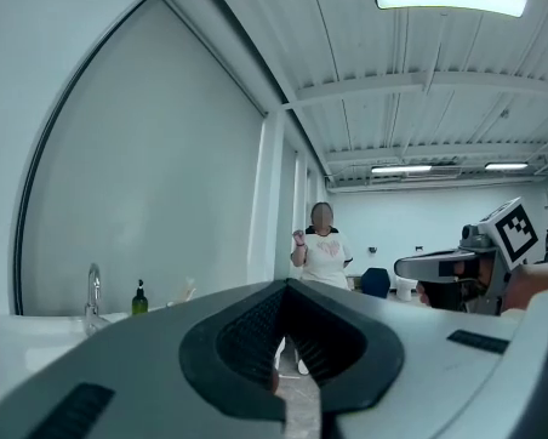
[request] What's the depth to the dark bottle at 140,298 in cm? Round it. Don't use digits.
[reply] Fifty-eight centimetres.
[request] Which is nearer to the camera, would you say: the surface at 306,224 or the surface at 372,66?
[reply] The surface at 372,66.
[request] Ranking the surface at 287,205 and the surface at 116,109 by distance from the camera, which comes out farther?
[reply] The surface at 287,205.
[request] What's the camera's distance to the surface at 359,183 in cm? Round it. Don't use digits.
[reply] Four hundred twenty-seven centimetres.
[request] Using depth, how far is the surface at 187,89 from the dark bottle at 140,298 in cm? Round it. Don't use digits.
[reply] One hundred twenty centimetres.
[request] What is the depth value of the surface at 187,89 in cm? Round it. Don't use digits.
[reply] Ninety-five centimetres.
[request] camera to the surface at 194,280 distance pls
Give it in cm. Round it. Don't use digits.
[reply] One hundred fifteen centimetres.
